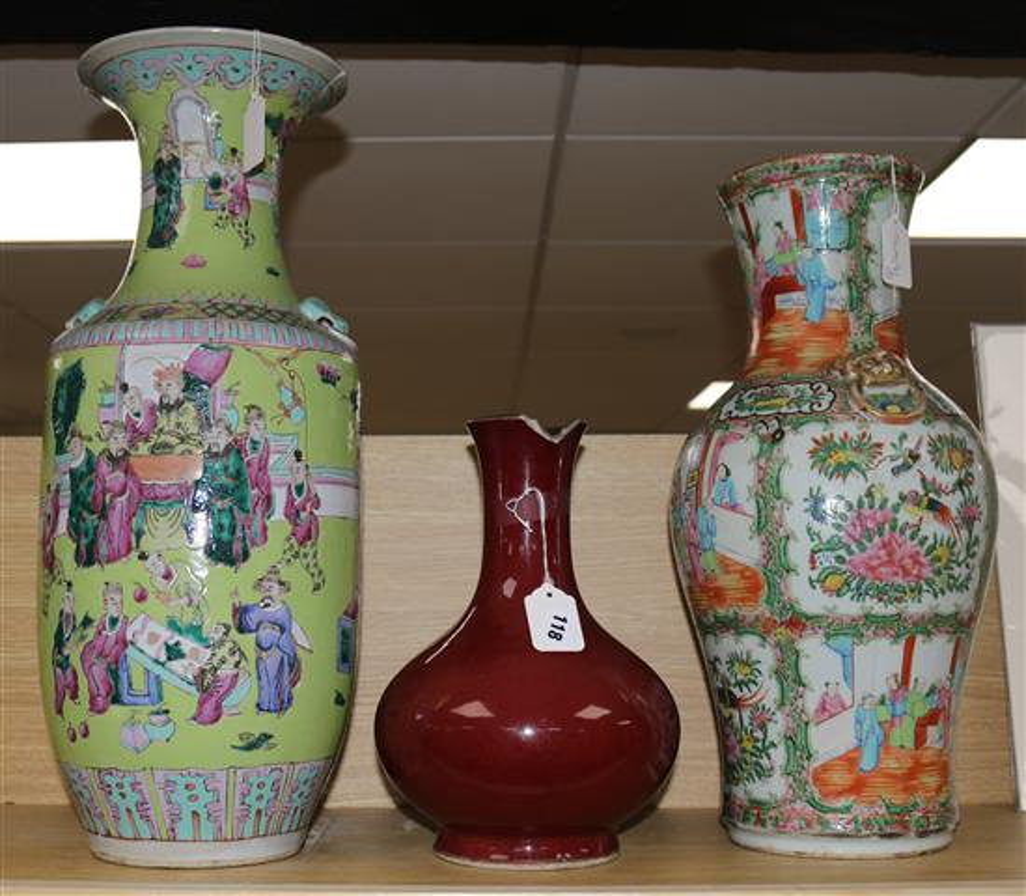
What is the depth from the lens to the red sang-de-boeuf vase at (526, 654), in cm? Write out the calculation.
Opposite edges: (526, 417), (526, 865)
Physical size across the view ≈ 29.4 cm
Apparent size = 865 - 417 = 448 px
Focal length ≈ 1490 px
Distance from the camera = focal length * physical size / apparent size = 1490 * 29.4 / 448 = 97.8 cm
